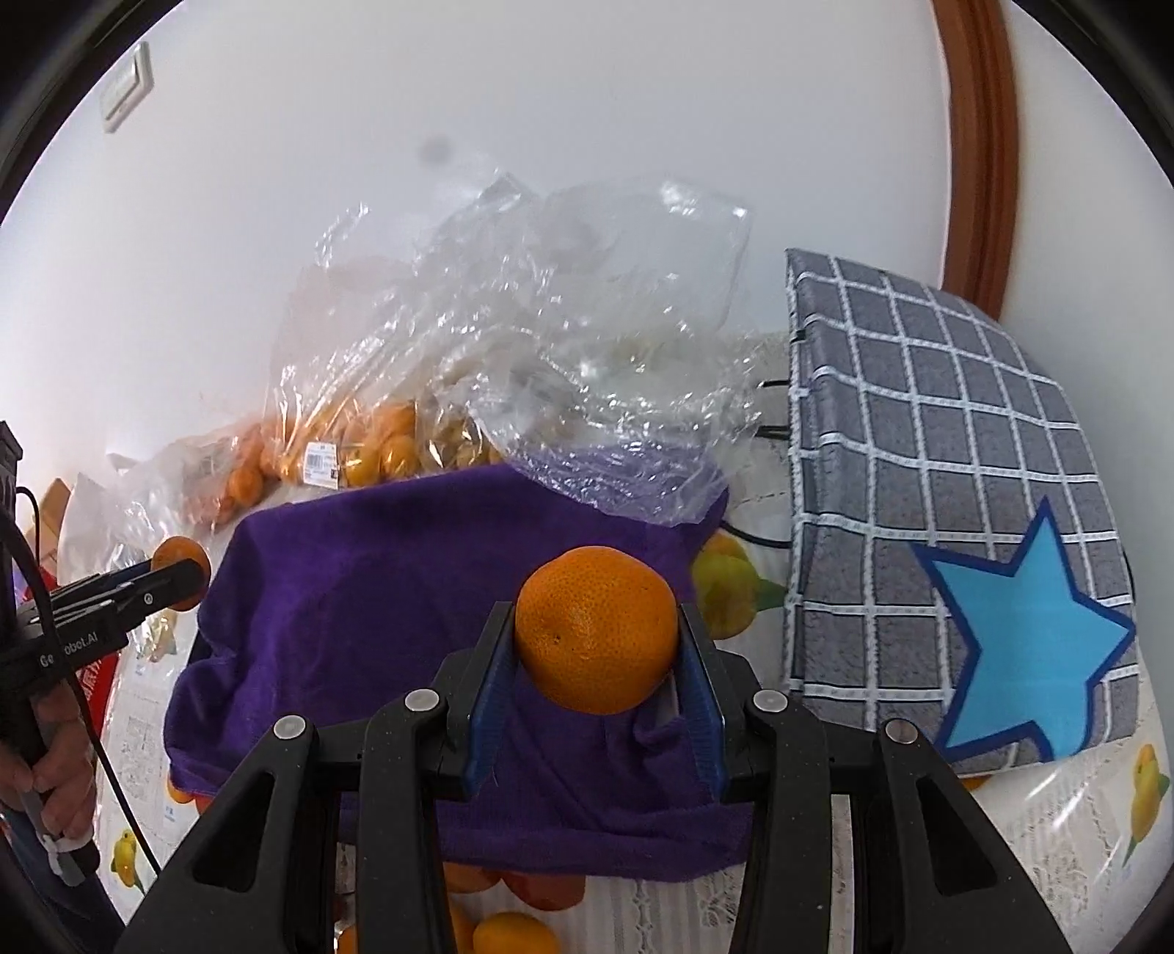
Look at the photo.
How about the orange at pixel (593,614), does it exceed 6 centimeters across? Write 1 for yes and 0 for no. 0
Give me the depth of the orange at pixel (593,614). It's about 9.9 centimeters away.
Camera-to-purple towel range? 25.7 centimeters from the camera.
